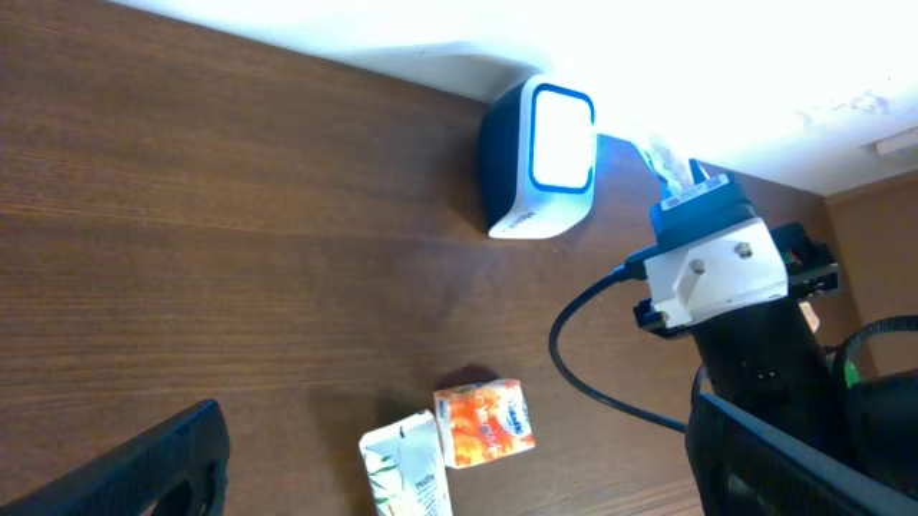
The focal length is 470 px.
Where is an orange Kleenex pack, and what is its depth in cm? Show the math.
Location: (482, 414)
Endpoints: (476, 384), (491, 460)
Size in the image = sqrt((491 - 476)**2 + (460 - 384)**2) = 77 px
Real size ~ 5.4 cm
Depth = focal length * real size / size in the image = 470 * 5.4 / 77 = 33.0 cm
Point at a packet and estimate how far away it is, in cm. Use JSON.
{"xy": [399, 449], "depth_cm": 29.7}
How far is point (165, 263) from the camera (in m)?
0.281
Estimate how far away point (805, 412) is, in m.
0.219
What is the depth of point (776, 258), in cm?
21.4
